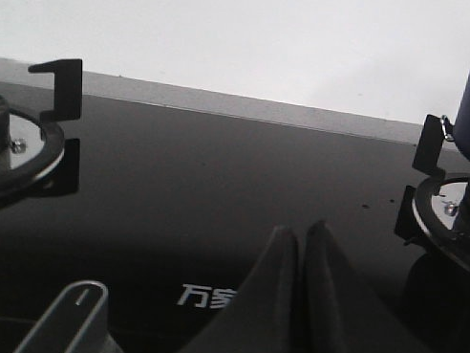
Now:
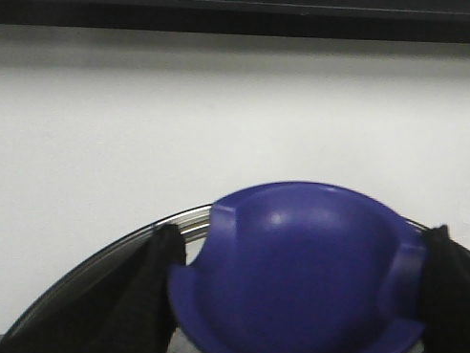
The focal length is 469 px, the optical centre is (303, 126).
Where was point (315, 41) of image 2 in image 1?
out of view
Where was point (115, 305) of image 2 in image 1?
on the gripper
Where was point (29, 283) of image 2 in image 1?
[172, 36]
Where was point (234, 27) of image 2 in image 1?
out of view
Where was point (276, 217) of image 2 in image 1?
out of view
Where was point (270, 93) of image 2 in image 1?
out of view
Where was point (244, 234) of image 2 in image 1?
out of view
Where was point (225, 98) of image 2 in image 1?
out of view
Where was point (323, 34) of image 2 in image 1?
out of view
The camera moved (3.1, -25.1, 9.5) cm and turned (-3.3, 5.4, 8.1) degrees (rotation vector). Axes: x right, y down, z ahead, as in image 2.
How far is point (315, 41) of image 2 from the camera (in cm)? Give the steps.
Same point in image 1: out of view, so can't triangulate
Depth ≈ 39.3 cm
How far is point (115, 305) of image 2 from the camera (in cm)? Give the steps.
Same point in image 1: it moves with the camera, so can't triangulate
Depth ≈ 7.5 cm
